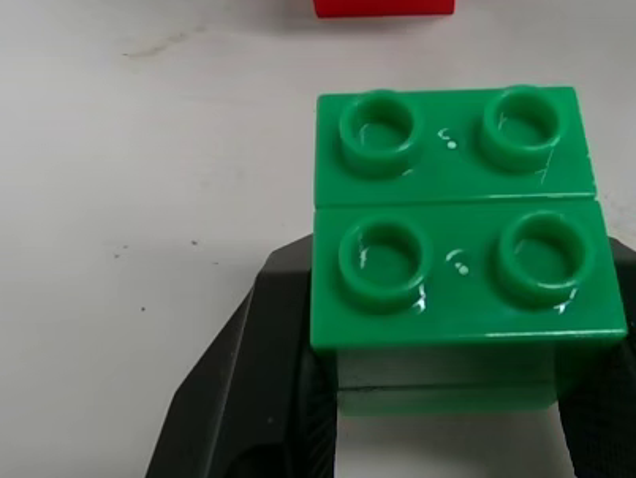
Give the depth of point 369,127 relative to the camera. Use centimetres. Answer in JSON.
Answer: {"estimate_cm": 8.0}
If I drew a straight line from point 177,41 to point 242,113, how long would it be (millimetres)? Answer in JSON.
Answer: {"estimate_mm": 24}
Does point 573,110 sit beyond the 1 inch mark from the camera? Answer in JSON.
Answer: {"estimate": true}
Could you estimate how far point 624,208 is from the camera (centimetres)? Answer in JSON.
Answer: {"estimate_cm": 10.6}
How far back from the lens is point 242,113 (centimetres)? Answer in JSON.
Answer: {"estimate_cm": 12.7}
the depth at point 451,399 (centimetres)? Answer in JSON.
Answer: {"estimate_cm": 8.6}
